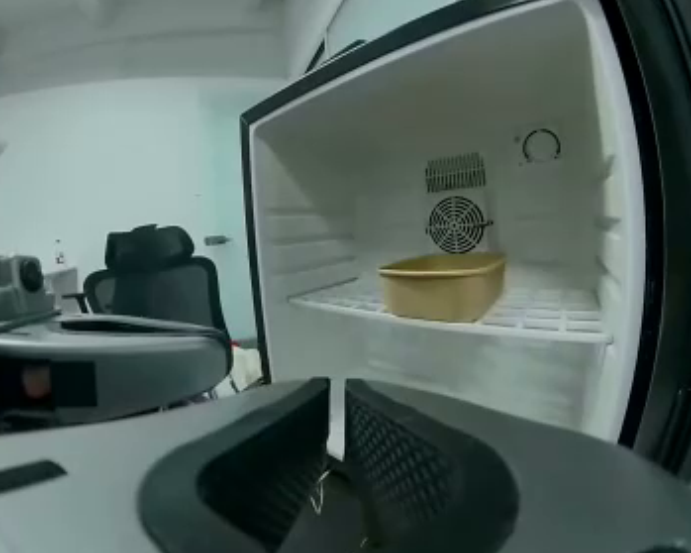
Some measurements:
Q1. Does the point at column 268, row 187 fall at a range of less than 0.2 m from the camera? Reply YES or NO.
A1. NO

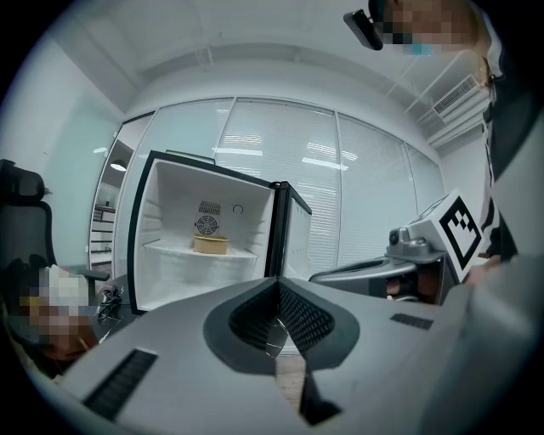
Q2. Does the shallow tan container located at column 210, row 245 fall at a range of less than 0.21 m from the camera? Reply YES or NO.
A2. NO

